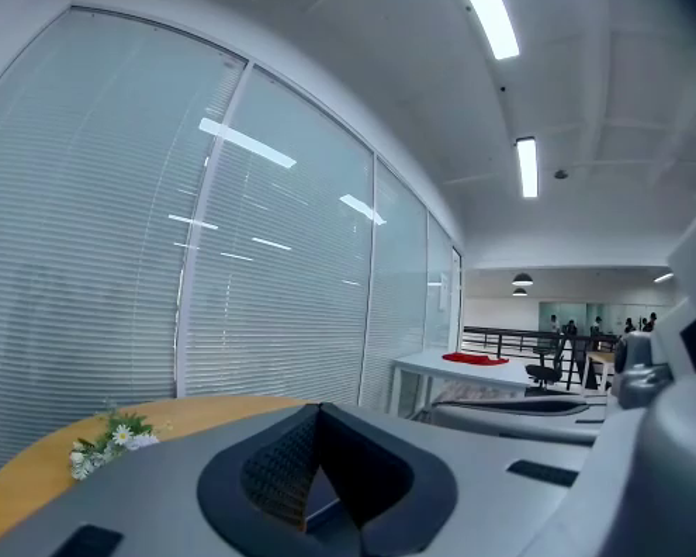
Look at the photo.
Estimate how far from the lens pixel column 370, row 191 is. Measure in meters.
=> 1.54
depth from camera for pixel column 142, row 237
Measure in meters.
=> 0.51
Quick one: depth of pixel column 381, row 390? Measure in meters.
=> 1.55
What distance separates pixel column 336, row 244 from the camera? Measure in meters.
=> 1.22
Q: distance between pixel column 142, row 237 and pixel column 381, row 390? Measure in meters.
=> 1.74
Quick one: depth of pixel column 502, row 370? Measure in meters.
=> 1.37
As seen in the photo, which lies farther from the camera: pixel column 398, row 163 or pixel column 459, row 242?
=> pixel column 459, row 242
